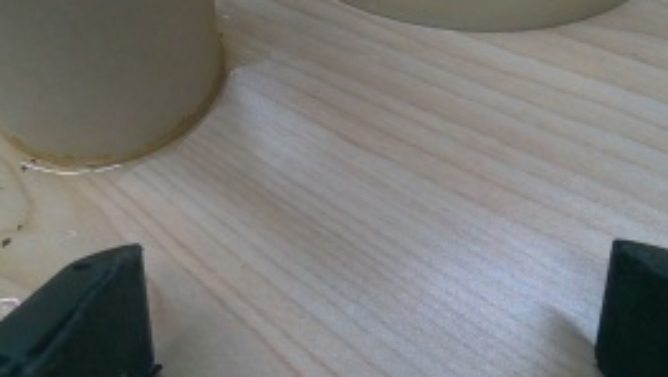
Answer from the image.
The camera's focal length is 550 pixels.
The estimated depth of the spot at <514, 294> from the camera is 4 inches.
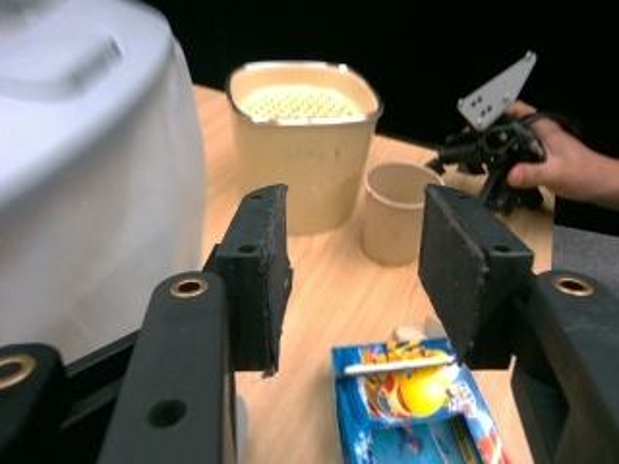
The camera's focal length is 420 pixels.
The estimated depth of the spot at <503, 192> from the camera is 16 inches.
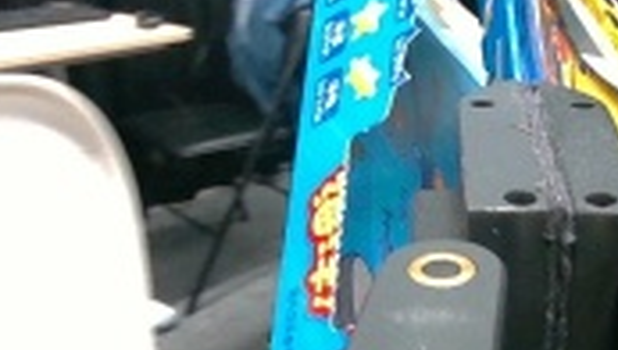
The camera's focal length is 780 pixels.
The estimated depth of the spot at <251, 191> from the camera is 111 inches.
